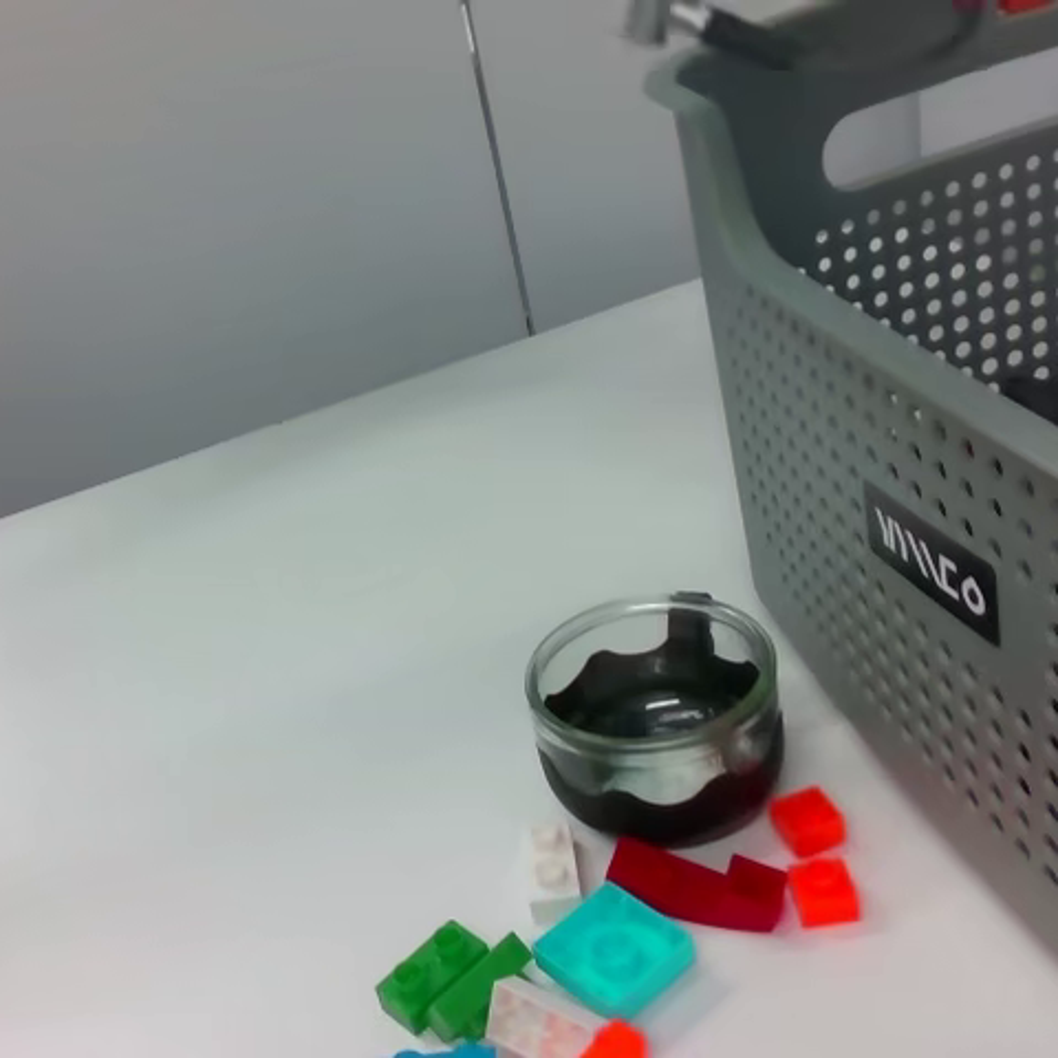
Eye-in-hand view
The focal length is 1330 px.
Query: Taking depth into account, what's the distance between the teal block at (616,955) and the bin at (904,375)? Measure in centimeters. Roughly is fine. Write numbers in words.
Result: Seventeen centimetres
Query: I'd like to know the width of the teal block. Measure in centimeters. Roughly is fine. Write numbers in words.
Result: Three centimetres
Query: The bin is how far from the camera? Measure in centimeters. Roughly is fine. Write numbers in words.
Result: Twenty-nine centimetres
